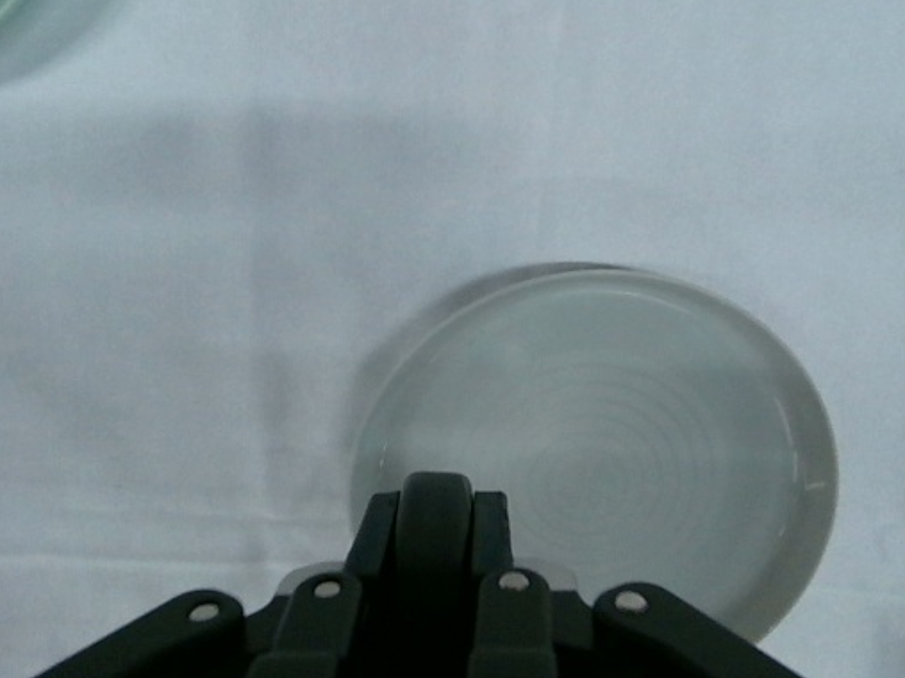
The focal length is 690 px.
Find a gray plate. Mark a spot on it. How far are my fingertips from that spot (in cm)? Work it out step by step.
Where the fingertips would meet: pixel (437, 530), depth ≈ 16.4 cm
Gray plate: pixel (622, 438), depth ≈ 26.8 cm
Ahead = object depth - fingertip depth = 26.8 - 16.4 = 10.4 cm
Right of the fingertips ≈ 6.5 cm
Down from the fingertips ≈ 0.2 cm
Distance = √(ahead² + right² + down²) = √(10.4² + 6.5² + 0.2²) = 12.3 cm
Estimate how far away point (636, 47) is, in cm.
23.6
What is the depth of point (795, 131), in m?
0.242
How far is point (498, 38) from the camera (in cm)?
23.6
